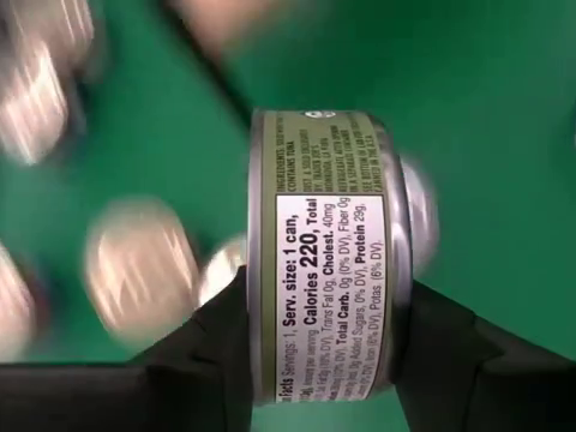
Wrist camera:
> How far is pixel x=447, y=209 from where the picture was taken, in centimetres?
Looks like 28.6 centimetres.
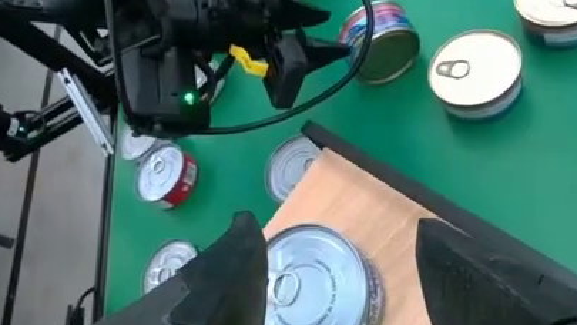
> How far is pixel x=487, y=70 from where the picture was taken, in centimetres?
Looks like 42.8 centimetres.
